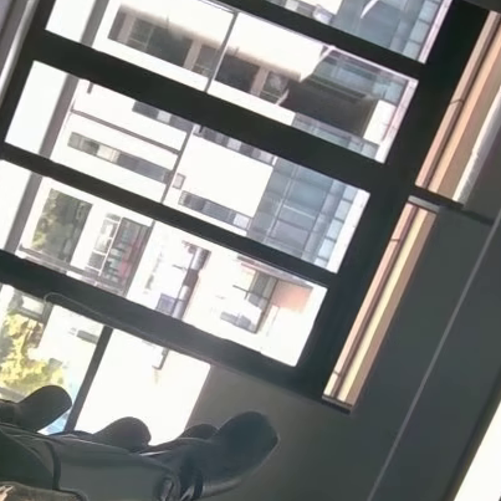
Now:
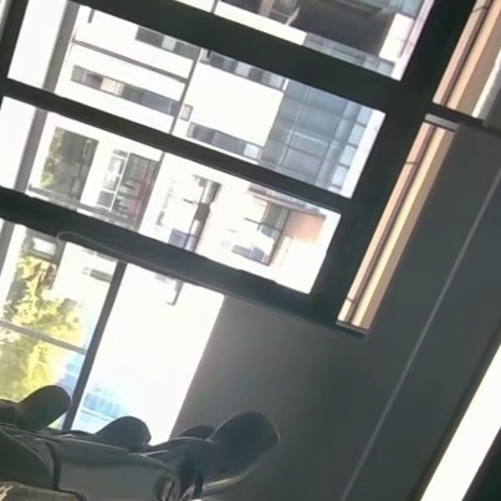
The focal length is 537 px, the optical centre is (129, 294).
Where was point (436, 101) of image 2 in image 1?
[418, 184]
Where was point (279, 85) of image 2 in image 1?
[268, 160]
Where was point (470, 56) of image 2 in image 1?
[450, 143]
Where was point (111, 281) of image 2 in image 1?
[97, 343]
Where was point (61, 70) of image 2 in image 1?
[58, 136]
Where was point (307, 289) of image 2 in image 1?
[293, 361]
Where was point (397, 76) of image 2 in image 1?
[380, 158]
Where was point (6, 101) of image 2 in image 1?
[2, 164]
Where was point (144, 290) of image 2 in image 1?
[131, 353]
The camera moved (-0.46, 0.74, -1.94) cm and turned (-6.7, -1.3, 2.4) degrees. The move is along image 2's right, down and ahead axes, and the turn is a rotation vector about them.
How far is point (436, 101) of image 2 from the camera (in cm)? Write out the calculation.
In image 1: (418, 184)
Lens distortion: small
With the camera's turn undone = (418, 184) rotated by (6.7, 1.3, -2.4) degrees = (437, 102)
Disparity in x = 437 - 436 = 1 px, too small to triangulate
Depth by eye ≈ 225.4 cm
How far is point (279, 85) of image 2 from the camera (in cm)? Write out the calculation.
In image 1: (268, 160)
Lens distortion: small
With the camera's turn undone = (268, 160) rotated by (6.7, 1.3, -2.4) degrees = (279, 84)
Disparity in y = 84 - 85 = -1 px, too small to triangulate
Depth by eye ≈ 239.1 cm
